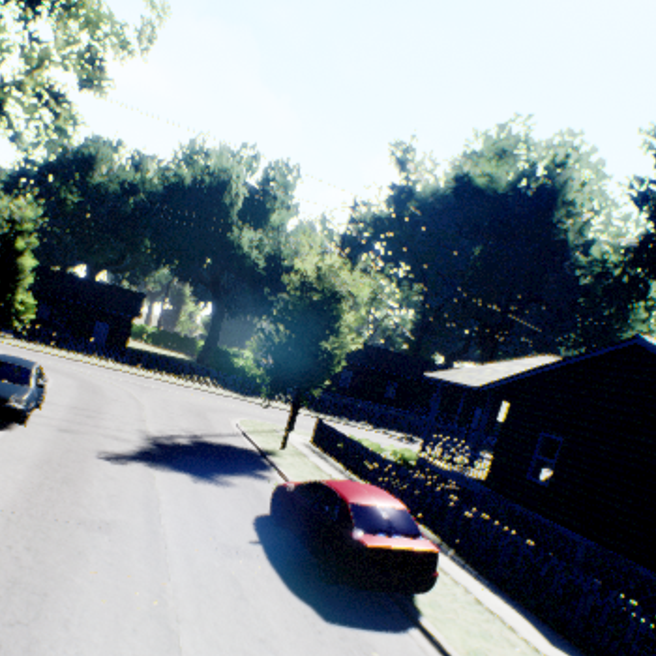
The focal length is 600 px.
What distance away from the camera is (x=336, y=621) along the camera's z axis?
9227 millimetres

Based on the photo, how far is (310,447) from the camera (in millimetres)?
26600

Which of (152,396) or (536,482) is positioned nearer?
(536,482)

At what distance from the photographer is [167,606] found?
26.1 ft

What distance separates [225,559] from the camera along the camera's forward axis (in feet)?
34.3

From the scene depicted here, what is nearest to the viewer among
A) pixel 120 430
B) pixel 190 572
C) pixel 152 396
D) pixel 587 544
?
pixel 190 572

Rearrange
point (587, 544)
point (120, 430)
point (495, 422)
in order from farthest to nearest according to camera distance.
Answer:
point (495, 422) > point (120, 430) > point (587, 544)

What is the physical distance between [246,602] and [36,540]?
3.58m

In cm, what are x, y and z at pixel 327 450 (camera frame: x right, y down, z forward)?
(-10, 542, 2582)

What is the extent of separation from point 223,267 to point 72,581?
52.7 m

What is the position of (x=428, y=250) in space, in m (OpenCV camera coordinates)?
(11.64, -8.77, 78.09)

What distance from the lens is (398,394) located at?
204 ft

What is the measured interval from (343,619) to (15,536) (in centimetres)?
555

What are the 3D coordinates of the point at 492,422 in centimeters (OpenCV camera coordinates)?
(1697, 1044, 6568)

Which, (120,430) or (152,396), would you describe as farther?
(152,396)

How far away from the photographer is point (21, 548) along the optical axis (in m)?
8.37

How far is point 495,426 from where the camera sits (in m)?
65.5

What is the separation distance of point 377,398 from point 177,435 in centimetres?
4186

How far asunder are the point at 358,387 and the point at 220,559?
50660mm

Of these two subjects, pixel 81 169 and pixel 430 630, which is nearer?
pixel 430 630

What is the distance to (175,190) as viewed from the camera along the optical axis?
214ft

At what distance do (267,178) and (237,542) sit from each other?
5902cm

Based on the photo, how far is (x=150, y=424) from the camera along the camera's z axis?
71.4 ft
